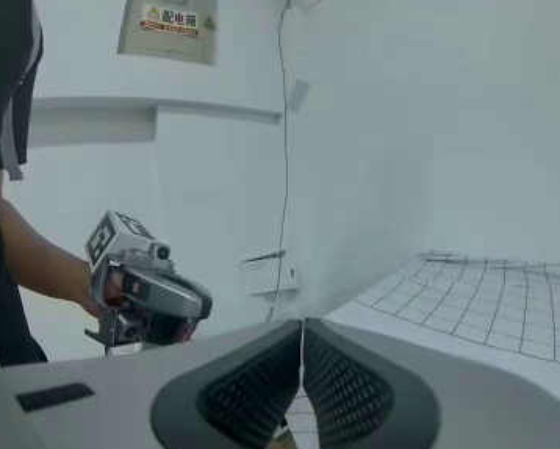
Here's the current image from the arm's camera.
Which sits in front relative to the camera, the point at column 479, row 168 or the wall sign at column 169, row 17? The point at column 479, row 168, it seems.
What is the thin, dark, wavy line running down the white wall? A cable
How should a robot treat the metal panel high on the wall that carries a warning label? Leave it alone; it's an electrical box
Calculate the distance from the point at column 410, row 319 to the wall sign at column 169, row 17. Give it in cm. 160.1 centimeters
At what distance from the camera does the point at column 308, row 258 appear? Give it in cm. The point at column 308, row 258 sits about 141.9 centimeters away.
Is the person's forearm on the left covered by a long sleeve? No, it's bare
